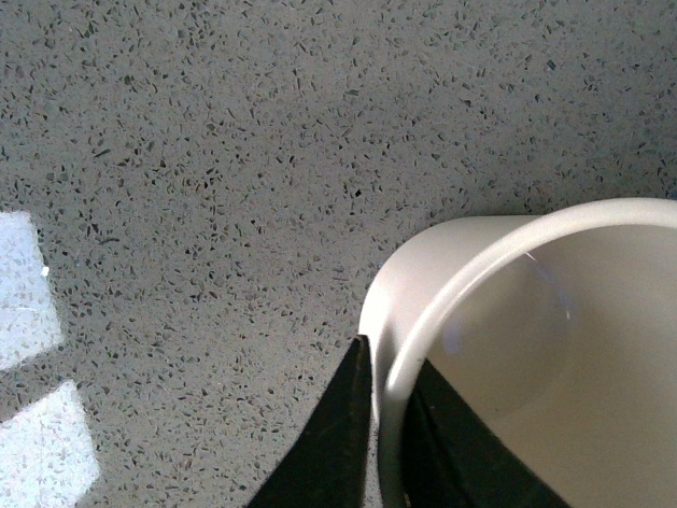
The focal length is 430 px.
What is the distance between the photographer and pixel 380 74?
0.504 ft

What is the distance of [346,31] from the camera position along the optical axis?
0.152m

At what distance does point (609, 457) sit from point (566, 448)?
14 mm

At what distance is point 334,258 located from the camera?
15.8 centimetres

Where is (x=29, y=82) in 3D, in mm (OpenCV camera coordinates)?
(-107, -59, 148)

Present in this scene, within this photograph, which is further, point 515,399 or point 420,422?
point 515,399

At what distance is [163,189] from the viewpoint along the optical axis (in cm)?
15.2

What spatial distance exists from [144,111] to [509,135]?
5.18 inches

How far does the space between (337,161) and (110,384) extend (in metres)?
0.117

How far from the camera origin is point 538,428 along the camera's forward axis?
153 millimetres

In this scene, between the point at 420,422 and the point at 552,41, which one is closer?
the point at 420,422

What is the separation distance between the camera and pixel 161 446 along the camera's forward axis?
0.160m

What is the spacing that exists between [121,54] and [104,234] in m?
0.063

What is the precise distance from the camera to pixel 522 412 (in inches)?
6.41

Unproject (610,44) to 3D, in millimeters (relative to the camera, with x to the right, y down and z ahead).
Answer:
(101, -78, 159)

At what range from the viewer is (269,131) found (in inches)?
6.02

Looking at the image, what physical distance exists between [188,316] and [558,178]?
147 mm

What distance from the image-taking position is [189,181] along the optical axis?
0.501 ft

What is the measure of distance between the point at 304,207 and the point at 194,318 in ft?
0.187

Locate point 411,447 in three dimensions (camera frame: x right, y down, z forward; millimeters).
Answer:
(13, 36, 78)

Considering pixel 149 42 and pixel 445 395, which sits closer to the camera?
pixel 445 395
